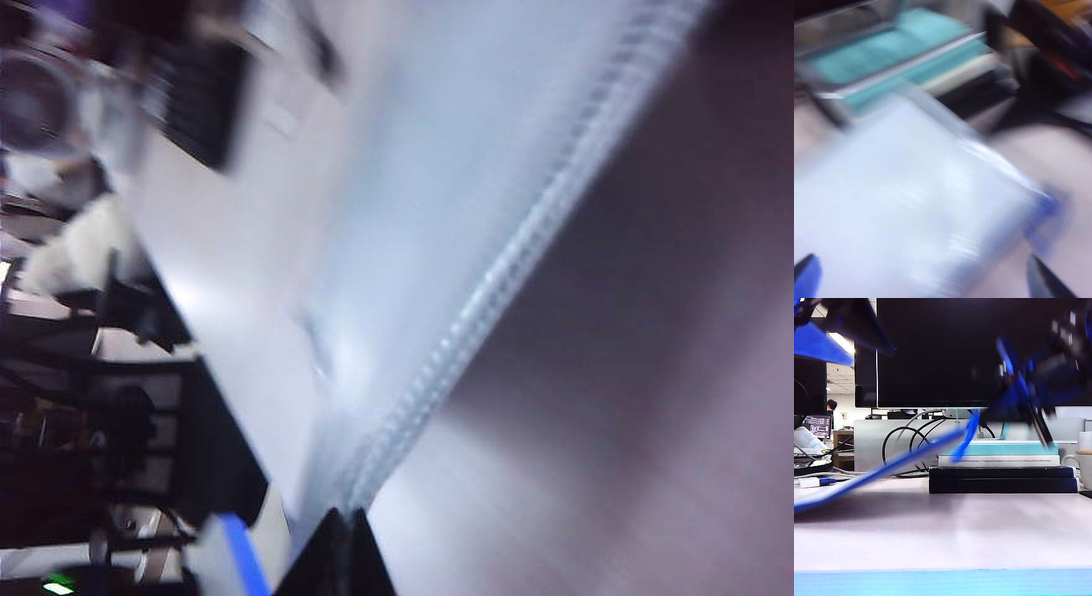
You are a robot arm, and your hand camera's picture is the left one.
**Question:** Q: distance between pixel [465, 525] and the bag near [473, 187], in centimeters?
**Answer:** That's roughly 16.5 cm.

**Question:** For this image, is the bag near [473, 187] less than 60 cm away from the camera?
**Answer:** Yes

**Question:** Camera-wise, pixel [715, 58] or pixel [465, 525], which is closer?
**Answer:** That would be pixel [715, 58].

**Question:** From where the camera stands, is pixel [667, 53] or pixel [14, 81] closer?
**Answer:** That's pixel [667, 53].

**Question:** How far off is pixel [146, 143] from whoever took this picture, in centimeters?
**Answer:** The depth is 115.8 cm.

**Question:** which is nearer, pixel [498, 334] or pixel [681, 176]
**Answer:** That would be pixel [681, 176].

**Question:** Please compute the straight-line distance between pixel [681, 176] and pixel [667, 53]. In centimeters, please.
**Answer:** They're about 4.9 cm apart.

